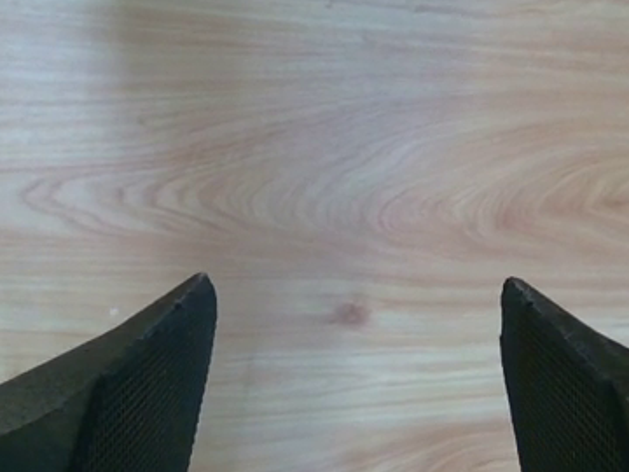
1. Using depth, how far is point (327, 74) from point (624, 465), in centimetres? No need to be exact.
18
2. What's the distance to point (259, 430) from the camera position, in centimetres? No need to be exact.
31
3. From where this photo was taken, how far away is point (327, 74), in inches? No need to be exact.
9
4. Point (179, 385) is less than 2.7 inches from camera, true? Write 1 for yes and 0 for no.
0
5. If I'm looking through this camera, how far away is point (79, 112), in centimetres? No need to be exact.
22
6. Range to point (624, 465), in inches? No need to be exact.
3
